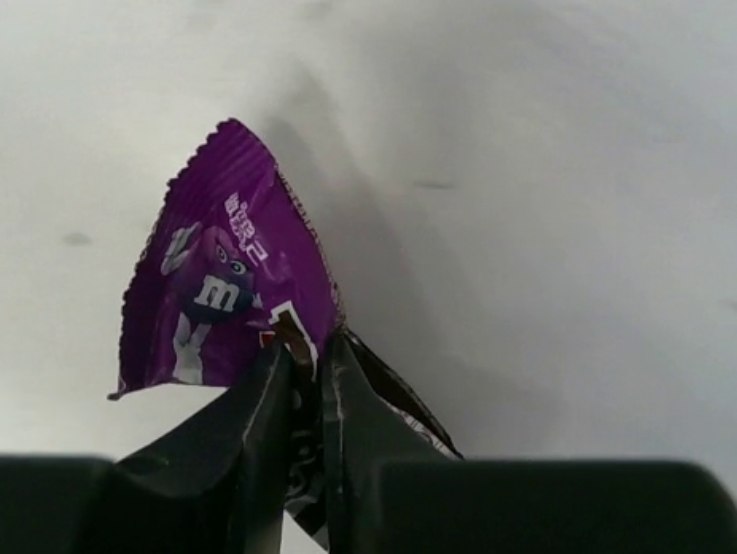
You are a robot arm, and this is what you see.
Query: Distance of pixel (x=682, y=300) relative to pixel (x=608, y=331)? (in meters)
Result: 0.018 meters
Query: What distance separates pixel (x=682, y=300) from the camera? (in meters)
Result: 0.148 meters
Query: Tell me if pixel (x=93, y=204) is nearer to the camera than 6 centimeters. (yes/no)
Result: no
